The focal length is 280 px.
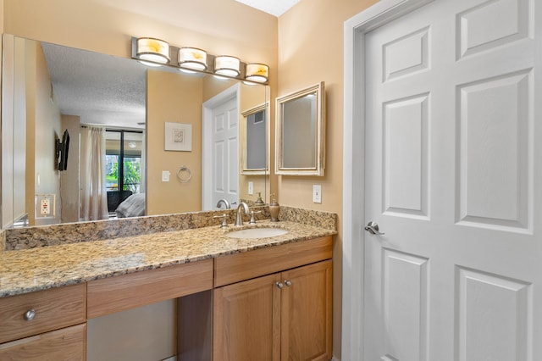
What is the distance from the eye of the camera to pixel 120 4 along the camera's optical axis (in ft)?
5.42

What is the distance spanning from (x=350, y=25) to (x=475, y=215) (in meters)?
1.25

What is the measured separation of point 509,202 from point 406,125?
1.87 ft

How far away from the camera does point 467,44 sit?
1265 mm

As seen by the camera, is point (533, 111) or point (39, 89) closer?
point (533, 111)

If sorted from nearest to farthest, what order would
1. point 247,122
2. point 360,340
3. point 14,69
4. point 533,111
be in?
1. point 533,111
2. point 14,69
3. point 360,340
4. point 247,122

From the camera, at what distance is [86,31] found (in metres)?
1.56

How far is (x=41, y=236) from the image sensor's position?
1.41m

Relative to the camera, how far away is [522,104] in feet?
3.66

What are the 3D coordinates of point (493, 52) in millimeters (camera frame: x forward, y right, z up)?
(1180, 928, 536)

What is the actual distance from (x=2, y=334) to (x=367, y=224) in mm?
1660

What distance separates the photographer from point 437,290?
1365 millimetres

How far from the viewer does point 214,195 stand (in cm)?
205

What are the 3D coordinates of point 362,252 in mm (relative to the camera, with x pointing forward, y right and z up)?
(1724, 560, -442)

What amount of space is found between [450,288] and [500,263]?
0.26 meters

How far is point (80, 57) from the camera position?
1.55m

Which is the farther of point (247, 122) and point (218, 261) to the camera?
point (247, 122)

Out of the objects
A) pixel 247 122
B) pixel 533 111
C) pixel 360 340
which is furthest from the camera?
pixel 247 122

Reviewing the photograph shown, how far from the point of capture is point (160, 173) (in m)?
1.83

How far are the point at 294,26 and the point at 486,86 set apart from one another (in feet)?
4.72

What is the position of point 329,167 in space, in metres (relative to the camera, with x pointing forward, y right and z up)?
(1.87, 0.38, 0.09)

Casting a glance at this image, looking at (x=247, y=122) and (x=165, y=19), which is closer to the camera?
(x=165, y=19)

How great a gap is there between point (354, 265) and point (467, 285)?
0.58m
